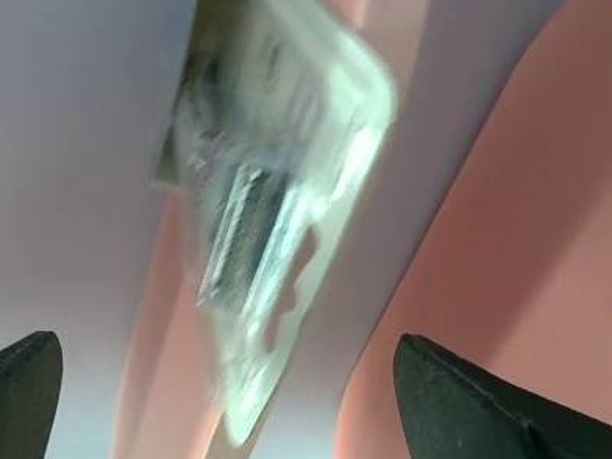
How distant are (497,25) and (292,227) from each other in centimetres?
24.8

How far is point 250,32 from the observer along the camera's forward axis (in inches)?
7.91

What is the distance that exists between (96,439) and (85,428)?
1.4cm

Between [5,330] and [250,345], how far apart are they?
0.905 ft

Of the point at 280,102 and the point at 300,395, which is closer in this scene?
the point at 280,102

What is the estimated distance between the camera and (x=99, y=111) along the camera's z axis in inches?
12.49

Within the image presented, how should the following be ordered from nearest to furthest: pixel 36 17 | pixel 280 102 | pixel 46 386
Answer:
1. pixel 46 386
2. pixel 280 102
3. pixel 36 17

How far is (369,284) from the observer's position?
0.415 m

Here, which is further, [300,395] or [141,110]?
[300,395]

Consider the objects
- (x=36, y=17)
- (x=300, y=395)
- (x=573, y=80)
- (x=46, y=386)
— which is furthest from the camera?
(x=300, y=395)

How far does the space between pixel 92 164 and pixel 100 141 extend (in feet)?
0.048

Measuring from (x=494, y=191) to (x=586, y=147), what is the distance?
60 mm

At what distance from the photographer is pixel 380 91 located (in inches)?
4.95

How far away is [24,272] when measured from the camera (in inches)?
13.78

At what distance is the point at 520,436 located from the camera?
86 millimetres

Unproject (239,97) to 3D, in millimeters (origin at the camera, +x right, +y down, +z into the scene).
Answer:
(-22, -43, 200)

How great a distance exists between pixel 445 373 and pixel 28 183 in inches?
11.04

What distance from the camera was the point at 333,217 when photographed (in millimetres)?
136

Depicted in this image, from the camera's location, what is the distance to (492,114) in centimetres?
36.0

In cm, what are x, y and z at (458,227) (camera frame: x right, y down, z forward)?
(8.7, -0.1, 37.1)

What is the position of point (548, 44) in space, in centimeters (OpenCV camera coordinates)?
(12.0, -9.2, 32.8)

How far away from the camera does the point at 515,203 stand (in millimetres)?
332

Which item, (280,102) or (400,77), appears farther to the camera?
(280,102)
